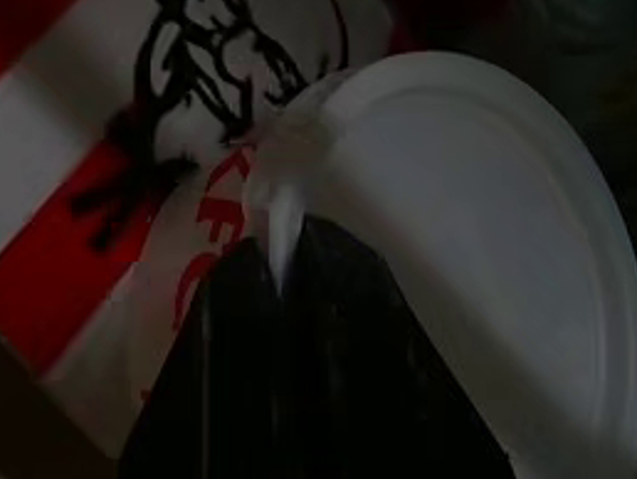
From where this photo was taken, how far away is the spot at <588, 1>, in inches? ~11.7 in
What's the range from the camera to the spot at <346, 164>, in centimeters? ~12.1 cm
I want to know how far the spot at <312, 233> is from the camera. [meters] ~0.101 m
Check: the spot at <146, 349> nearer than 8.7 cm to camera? no
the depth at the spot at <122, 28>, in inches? ~5.6 in
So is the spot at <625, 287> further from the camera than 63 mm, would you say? yes
